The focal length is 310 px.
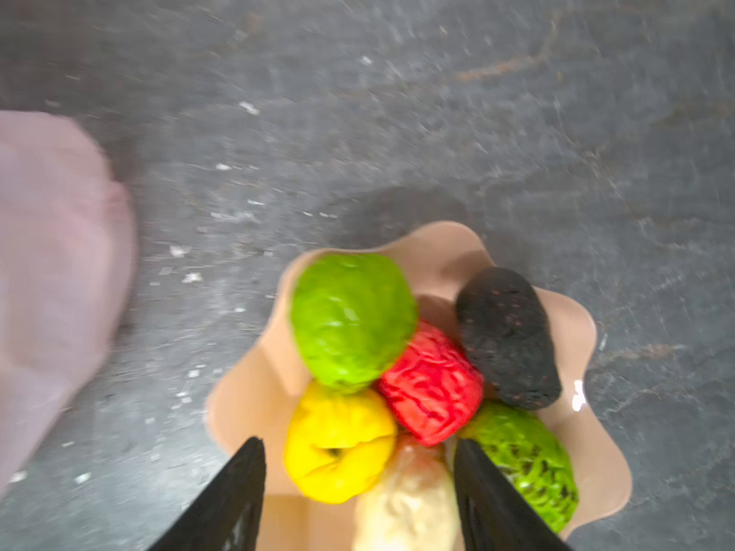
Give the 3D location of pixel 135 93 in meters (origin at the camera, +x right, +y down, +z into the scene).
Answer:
(-0.198, -0.145, 0.261)

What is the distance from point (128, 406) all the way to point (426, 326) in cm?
24.3

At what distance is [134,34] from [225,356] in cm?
27.0

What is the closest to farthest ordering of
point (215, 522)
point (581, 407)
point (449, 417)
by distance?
point (215, 522) → point (449, 417) → point (581, 407)

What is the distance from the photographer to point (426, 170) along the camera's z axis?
26.6 centimetres

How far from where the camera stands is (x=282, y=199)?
0.853 feet

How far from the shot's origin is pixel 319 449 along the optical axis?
174 millimetres

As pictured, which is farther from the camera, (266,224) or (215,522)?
(266,224)

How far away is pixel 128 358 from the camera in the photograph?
247 millimetres

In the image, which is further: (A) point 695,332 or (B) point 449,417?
(A) point 695,332

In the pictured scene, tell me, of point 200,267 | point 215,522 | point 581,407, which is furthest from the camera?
point 200,267

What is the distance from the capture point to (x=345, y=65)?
0.270m

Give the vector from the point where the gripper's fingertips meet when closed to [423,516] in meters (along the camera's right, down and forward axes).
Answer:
(0.032, 0.077, 0.080)

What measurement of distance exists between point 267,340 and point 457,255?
134mm

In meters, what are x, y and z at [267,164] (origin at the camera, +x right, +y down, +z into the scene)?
(-0.086, -0.088, 0.261)

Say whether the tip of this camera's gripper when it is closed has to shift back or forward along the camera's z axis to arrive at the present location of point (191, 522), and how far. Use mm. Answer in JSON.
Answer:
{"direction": "back", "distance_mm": 33}

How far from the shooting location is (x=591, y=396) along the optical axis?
0.259m

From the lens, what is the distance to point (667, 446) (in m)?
0.259

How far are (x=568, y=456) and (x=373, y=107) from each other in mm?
276

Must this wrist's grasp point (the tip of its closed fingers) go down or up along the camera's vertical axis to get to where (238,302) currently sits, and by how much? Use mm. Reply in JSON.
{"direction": "up", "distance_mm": 30}

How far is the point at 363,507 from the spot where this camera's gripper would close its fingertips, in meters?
0.117

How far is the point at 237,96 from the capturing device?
26.4 cm

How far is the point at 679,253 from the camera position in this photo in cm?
27.0

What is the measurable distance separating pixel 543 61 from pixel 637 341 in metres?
0.242

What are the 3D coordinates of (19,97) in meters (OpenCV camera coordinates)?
(-0.293, -0.140, 0.257)

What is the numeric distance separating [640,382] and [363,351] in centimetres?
26.0

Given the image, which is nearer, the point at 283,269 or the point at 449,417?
the point at 449,417
